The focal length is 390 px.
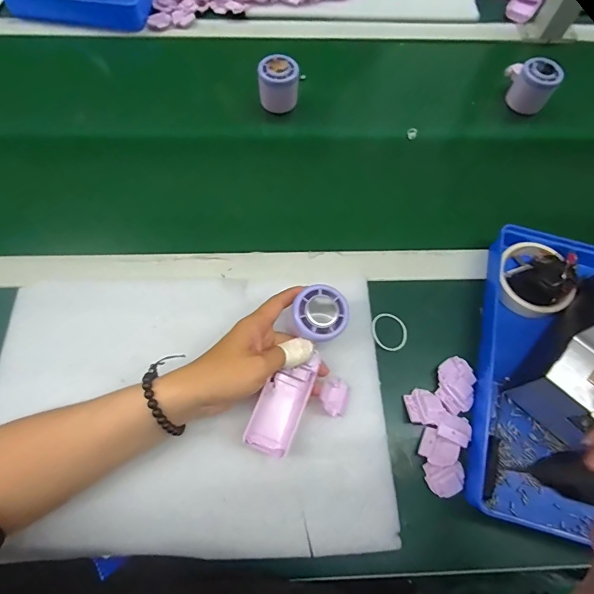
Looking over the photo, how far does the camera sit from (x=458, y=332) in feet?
1.472

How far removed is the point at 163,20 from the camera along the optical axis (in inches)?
25.29

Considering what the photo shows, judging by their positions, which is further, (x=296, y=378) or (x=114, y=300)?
(x=114, y=300)

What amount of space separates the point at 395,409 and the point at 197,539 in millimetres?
230

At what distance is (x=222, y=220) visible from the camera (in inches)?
38.04

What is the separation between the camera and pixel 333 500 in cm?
37.4

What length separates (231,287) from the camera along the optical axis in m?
0.462

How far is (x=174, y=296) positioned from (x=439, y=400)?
314 millimetres

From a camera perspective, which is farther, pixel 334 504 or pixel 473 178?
pixel 473 178

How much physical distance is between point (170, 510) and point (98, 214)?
0.798m

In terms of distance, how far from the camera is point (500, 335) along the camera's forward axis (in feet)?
1.474

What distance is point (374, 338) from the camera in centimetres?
43.6

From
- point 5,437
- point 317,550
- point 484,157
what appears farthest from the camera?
point 484,157

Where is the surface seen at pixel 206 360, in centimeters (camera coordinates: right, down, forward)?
(-8.1, 5.7, 34.9)

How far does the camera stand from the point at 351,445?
0.393m

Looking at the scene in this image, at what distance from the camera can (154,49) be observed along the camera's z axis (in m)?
0.699

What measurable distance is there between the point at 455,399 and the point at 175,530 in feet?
1.011

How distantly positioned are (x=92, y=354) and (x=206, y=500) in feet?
0.636

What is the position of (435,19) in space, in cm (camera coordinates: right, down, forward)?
(23.7, -47.5, 66.9)

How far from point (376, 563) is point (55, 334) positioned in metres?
0.398

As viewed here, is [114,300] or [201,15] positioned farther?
[201,15]

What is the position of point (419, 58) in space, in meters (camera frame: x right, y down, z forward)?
(0.205, -0.399, 0.652)

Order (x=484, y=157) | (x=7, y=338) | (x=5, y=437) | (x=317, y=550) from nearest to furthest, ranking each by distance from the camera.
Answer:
1. (x=5, y=437)
2. (x=317, y=550)
3. (x=7, y=338)
4. (x=484, y=157)
